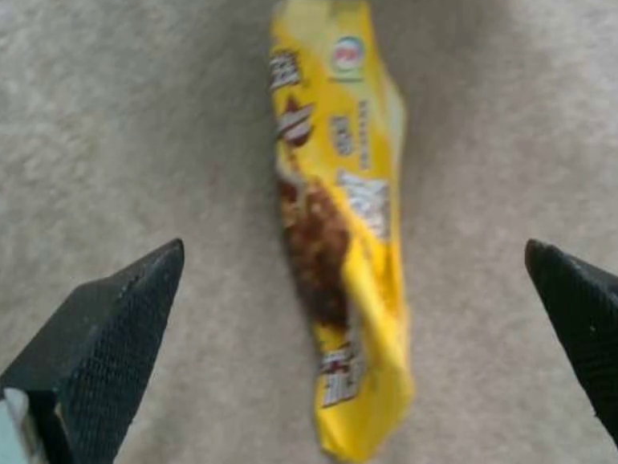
(1) Taking 40 cm as the threshold, is the spot at pixel (47, 286) beyond it from the camera? Reply YES or NO.
Solution: NO
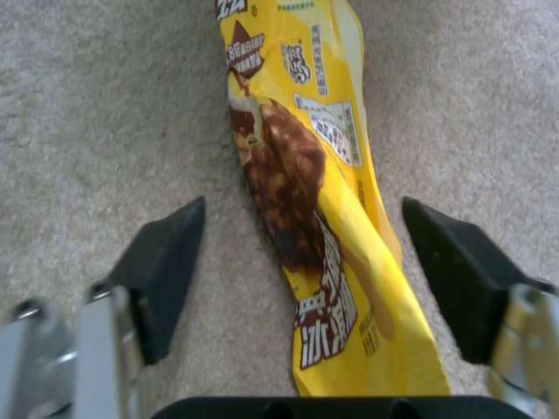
(2) Taking 5 cm as the threshold, is the spot at pixel (456, 283) beyond it from the camera? Reply YES or NO.
Solution: YES
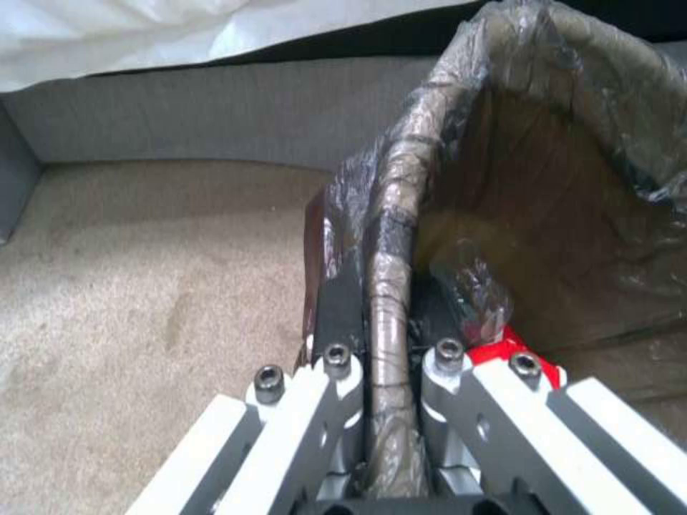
(3) Taking 30 cm as the threshold, is the bin seen at (573, 179) beyond it from the camera? Reply YES or NO.
Solution: NO
